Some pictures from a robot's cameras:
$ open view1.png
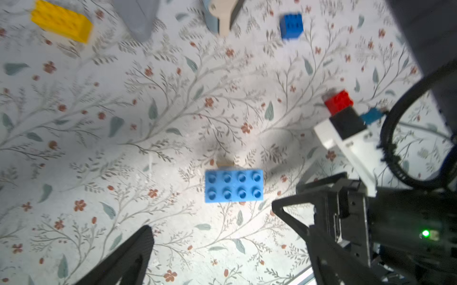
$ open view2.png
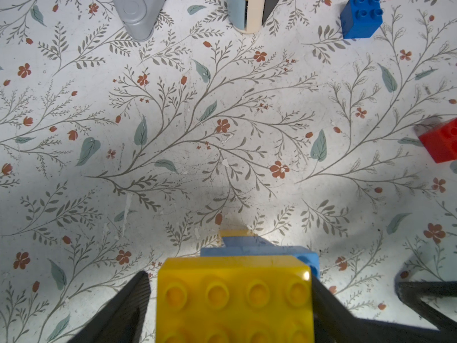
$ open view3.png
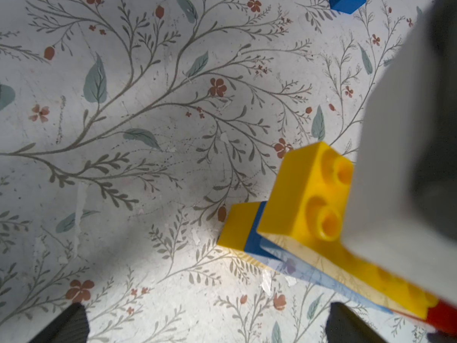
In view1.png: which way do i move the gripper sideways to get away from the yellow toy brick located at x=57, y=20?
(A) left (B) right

B

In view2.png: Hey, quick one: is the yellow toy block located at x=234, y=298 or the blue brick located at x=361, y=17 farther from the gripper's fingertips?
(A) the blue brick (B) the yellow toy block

A

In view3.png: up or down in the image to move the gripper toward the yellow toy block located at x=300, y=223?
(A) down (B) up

B

